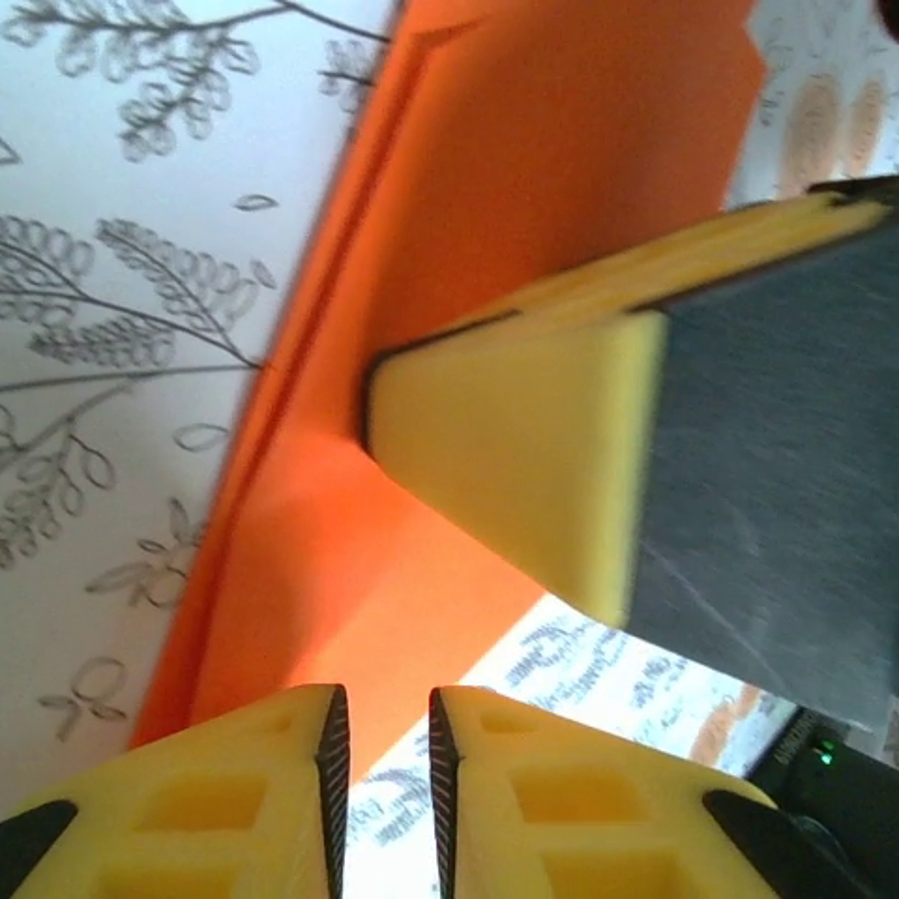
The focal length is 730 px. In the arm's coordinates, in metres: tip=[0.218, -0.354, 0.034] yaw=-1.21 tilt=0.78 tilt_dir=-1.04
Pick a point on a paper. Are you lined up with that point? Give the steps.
Paper: pixel (45, 205)
Spot straight below the gripper: (300, 658)
Error right in the picture ≈ -0.027 m
Error up in the picture ≈ 0.064 m
Picture right, in the arm's axes = (cos(yaw), sin(yaw)) = (cos(-1.21), sin(-1.21)) = (0.353, -0.936)
Picture up, in the arm's axes = (-sin(yaw), cos(yaw)) = (0.936, 0.353)
Move = error right · picture right + error up · picture up = -0.027 · (0.353, -0.936) + 0.064 · (0.936, 0.353) = (0.050, 0.048) m
New position = tip + move = (0.218, -0.354) + (0.050, 0.048) = (0.268, -0.306) m
Length of the move = √(0.050² + 0.048²) = 0.069 m
Lined up (within 0.02 m)? 0.069 ≥ 0.02, so no
